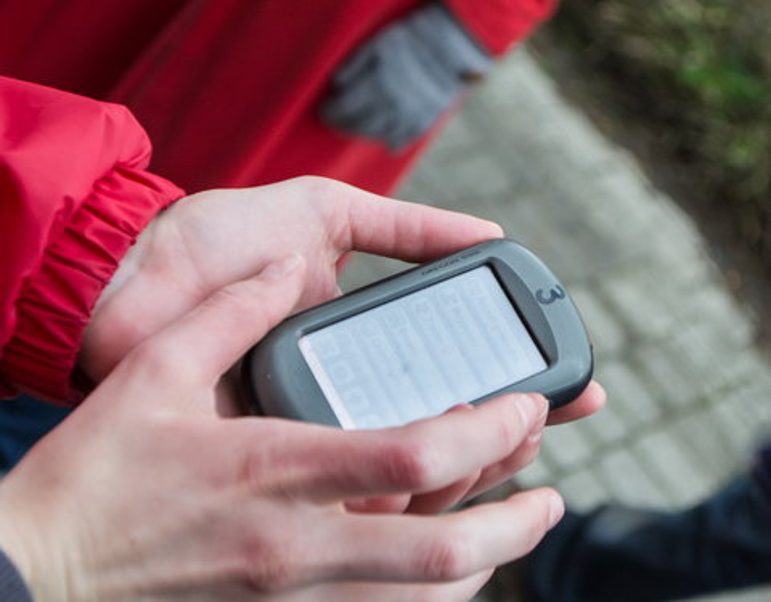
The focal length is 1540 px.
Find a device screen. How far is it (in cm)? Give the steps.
Pixel: (421, 353)
Opposite edges: (318, 382), (524, 325)
Size in the image = √((524 − 318)² + (382 − 325)²) = 214 px
Real size ≈ 6.6 cm
Distance = focal length × real size / size in the image = 1540 × 6.6 / 214 = 47.5 cm
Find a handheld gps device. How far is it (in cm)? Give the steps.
Pixel: (426, 342)
Opposite edges: (246, 378), (577, 313)
Size in the image = √((577 − 246)² + (378 − 313)²) = 337 px
Real size ≈ 10.5 cm
Distance = focal length × real size / size in the image = 1540 × 10.5 / 337 = 48.0 cm
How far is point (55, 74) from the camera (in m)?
0.54
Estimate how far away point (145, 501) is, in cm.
39.5
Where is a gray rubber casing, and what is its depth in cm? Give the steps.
Pixel: (519, 284)
Opposite edges: (243, 365), (577, 310)
Size in the image = √((577 − 243)² + (365 − 310)²) = 338 px
Real size ≈ 10.5 cm
Distance = focal length × real size / size in the image = 1540 × 10.5 / 338 = 47.8 cm
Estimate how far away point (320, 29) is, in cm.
54.9
